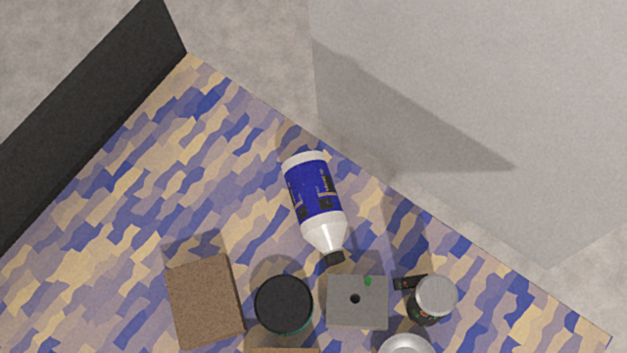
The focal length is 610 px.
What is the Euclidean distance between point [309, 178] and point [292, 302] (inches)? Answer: 7
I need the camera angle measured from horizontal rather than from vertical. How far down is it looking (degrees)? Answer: 70
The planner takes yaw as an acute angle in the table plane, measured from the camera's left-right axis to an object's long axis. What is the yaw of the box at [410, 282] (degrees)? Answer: 8
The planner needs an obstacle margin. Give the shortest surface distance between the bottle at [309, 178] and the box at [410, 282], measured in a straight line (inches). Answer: 3
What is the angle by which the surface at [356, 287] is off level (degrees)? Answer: 1
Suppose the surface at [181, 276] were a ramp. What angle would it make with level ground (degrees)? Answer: 0
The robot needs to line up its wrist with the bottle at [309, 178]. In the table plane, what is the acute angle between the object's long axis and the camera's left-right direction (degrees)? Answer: 73
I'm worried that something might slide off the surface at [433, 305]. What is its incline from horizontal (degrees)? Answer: 1
